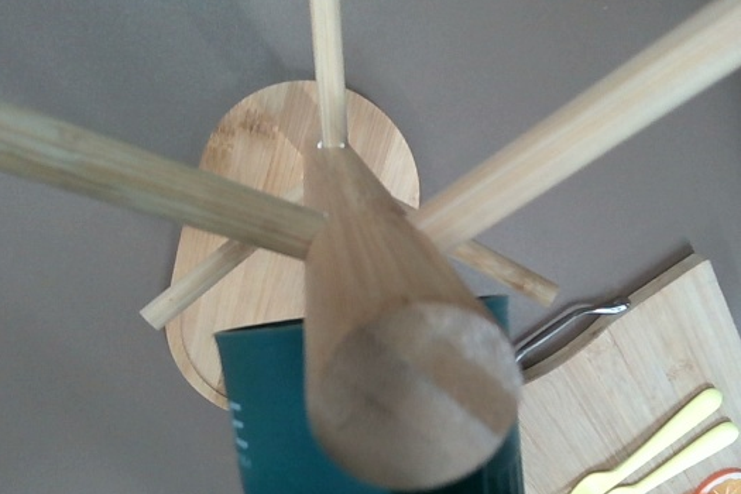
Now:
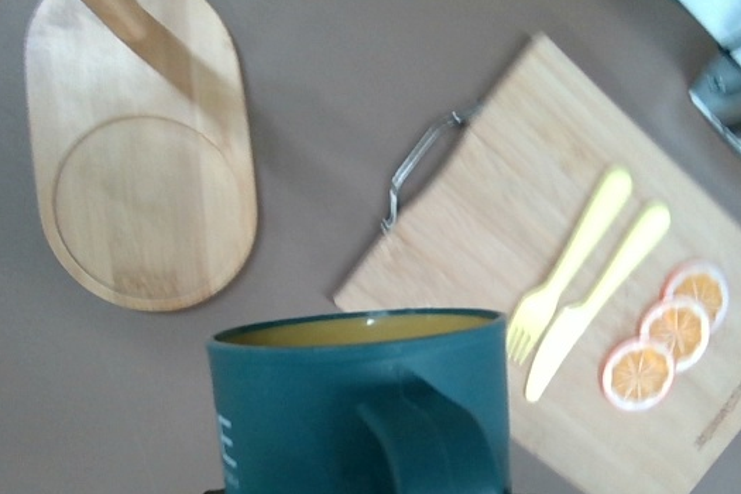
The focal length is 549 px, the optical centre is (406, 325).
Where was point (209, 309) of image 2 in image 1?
hidden
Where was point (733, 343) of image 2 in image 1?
out of view
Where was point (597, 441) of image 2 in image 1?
out of view
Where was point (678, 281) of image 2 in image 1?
[717, 481]
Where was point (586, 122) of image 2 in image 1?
[707, 341]
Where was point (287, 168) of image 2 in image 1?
hidden
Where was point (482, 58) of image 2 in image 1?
[641, 256]
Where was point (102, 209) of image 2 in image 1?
[237, 320]
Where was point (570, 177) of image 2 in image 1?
[672, 384]
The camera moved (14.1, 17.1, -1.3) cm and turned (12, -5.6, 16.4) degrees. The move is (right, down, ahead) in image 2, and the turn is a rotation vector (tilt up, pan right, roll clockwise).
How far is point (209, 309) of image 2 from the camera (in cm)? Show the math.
In image 1: hidden, so can't triangulate
Estimated depth ≈ 38.7 cm
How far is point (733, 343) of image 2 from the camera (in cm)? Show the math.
In image 1: out of view, so can't triangulate
Estimated depth ≈ 43.8 cm
